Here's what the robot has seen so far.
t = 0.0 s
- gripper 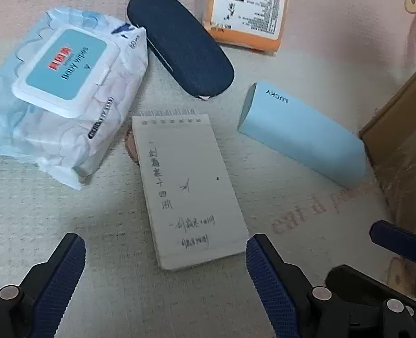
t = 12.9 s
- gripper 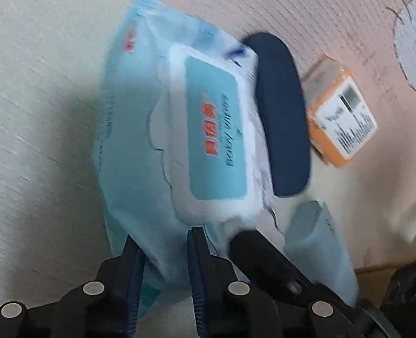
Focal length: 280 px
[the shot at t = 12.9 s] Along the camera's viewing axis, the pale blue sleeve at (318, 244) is 245 millimetres out.
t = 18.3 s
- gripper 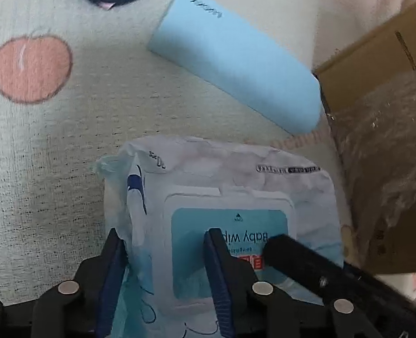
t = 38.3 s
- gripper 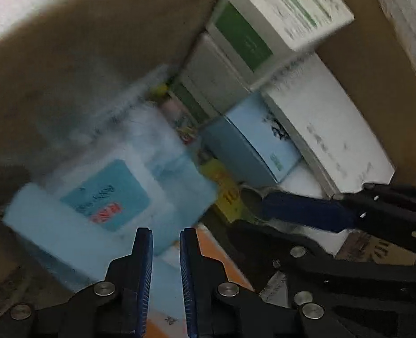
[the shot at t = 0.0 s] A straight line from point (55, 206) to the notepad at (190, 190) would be 107 millimetres long.
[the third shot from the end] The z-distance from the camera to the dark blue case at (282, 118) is 245 millimetres.
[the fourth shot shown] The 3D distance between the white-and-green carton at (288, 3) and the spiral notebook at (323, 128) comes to 92 millimetres.
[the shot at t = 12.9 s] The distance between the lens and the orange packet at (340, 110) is 274 millimetres.
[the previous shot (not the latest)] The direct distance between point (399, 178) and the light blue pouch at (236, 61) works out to 193 millimetres.
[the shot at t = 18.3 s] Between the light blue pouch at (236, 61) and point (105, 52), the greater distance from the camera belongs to the light blue pouch at (236, 61).
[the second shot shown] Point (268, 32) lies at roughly 243 millimetres from the camera.
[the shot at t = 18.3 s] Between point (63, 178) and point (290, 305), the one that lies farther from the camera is point (63, 178).
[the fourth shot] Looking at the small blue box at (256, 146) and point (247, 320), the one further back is the small blue box at (256, 146).
